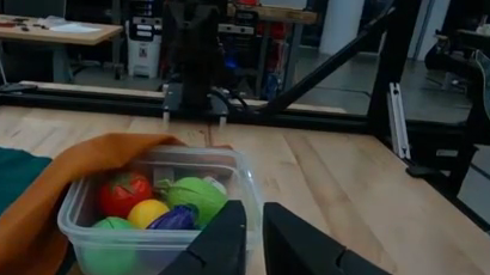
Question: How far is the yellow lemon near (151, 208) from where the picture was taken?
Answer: 36 centimetres

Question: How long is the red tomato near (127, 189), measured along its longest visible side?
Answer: 5 centimetres

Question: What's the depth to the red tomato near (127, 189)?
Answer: 38 centimetres

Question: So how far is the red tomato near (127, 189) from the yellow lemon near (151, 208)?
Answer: 4 centimetres

